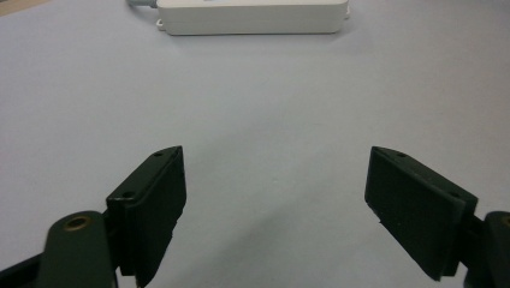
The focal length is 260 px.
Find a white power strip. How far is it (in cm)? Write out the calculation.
Pixel: (191, 17)
Endpoints: (160, 17), (347, 17)
Size in the image = 347 - 160 = 187 px
Actual size ≈ 16.4 cm
Depth = focal length × actual size / size in the image = 260 × 16.4 / 187 = 22.8 cm
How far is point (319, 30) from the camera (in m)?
0.232
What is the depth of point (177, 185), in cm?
8.8
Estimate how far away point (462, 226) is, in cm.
6.4
